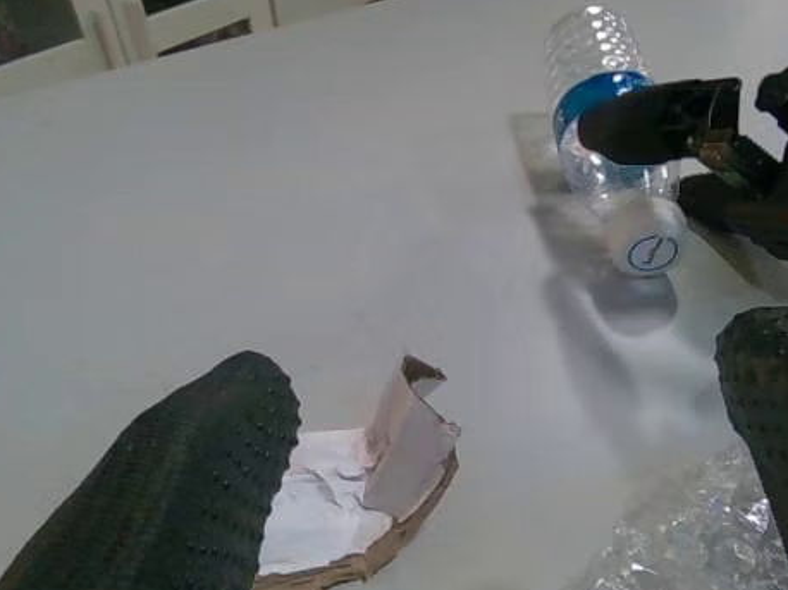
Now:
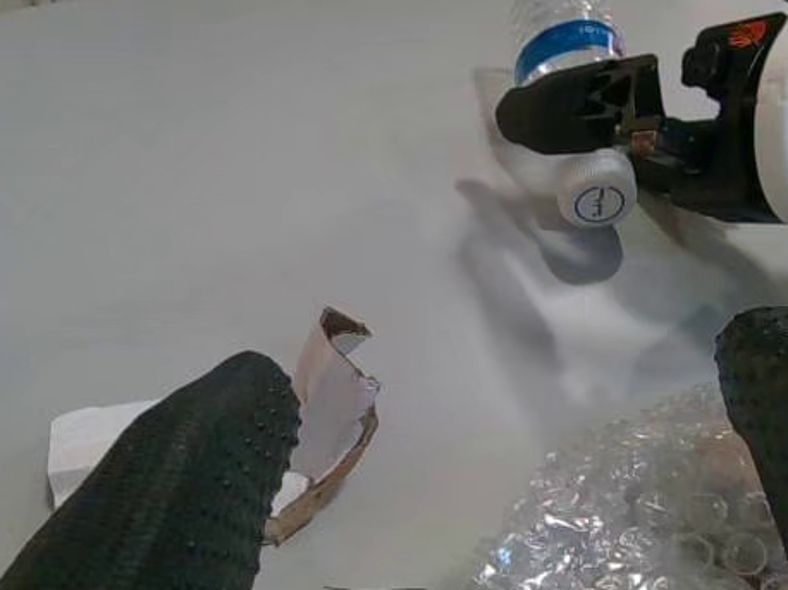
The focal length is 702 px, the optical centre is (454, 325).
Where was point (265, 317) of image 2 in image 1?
[345, 362]
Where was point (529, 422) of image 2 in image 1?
[600, 464]
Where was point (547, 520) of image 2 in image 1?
[634, 567]
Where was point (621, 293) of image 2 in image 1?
[685, 336]
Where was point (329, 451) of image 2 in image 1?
[412, 492]
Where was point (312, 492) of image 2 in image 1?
[396, 531]
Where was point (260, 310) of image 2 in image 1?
[340, 356]
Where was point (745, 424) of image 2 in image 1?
on the gripper
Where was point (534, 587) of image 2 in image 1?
out of view
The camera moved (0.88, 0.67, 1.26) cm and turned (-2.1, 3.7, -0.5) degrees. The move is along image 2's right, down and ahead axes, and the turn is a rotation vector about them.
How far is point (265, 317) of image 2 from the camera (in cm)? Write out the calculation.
Same point in image 1: (345, 362)
Lens distortion: small
Corrected for the turn = (345, 362) rotated by (2.1, -3.7, 0.5) degrees = (298, 335)
Disparity in x = 298 - 265 = 33 px
Pixels from centre = 298 - 454 = -156 px
Depth = (focal length * move right - pixels from centre * move ahead) / disparity = (702 * 0.88 - (-156) * 1.26) / 33 = (617.76 - (-196.56)) / 33 = 814.32 / 33 = 24.7 cm
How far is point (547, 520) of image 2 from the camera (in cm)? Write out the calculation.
Same point in image 1: (634, 567)
Lens distortion: small
Corrected for the turn = (634, 567) rotated by (2.1, -3.7, 0.5) degrees = (583, 537)
Disparity in x = 583 - 547 = 36 px
Pixels from centre = 583 - 454 = 129 px
Depth = (focal length * move right - pixels from centre * move ahead) / disparity = (702 * 0.88 - 129 * 1.26) / 36 = (617.76 - 162.54) / 36 = 455.22 / 36 = 12.6 cm
